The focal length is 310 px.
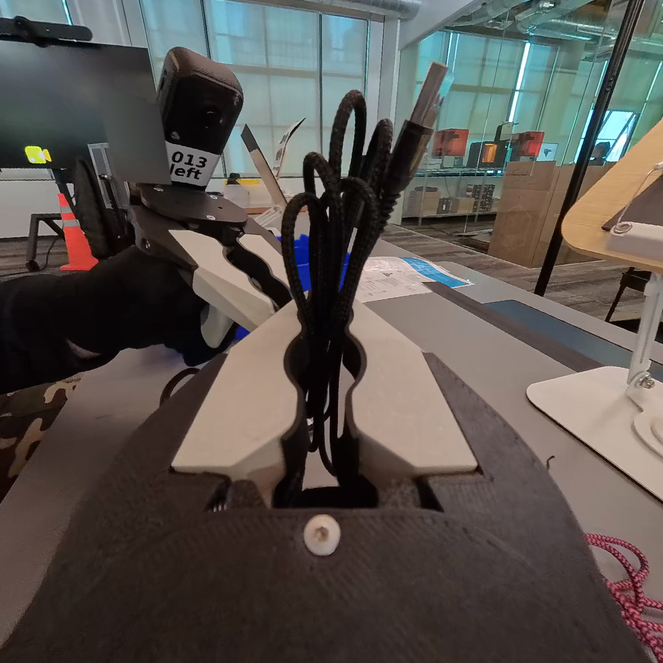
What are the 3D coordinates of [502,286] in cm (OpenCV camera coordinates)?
(36.1, -9.9, 65.7)

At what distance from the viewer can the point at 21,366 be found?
26.4 centimetres

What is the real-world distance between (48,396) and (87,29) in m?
3.632

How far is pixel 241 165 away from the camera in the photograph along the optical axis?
4545mm

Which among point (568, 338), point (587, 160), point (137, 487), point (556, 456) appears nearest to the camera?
point (137, 487)

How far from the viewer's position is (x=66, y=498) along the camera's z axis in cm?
23.2

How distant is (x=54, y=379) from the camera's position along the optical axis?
28.6cm

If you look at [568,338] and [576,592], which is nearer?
[576,592]

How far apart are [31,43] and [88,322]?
12.958 feet

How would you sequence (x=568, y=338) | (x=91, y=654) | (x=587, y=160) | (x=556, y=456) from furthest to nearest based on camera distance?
1. (x=587, y=160)
2. (x=568, y=338)
3. (x=556, y=456)
4. (x=91, y=654)

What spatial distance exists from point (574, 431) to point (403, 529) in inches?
12.94

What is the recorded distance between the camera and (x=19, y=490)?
0.237 meters

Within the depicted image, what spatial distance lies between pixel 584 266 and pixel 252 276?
4.021m

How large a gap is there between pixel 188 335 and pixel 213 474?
0.556ft

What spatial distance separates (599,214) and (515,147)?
19.457ft

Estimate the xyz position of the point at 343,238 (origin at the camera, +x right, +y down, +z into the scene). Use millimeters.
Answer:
(4, -31, 100)

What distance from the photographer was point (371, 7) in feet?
12.120

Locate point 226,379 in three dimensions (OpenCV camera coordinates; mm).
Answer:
(-29, 13, 84)

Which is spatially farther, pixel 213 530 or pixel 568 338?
pixel 568 338

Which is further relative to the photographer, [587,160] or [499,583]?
[587,160]

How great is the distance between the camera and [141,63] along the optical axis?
265.9cm

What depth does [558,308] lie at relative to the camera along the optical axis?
0.556 m

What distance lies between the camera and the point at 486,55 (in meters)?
4.570
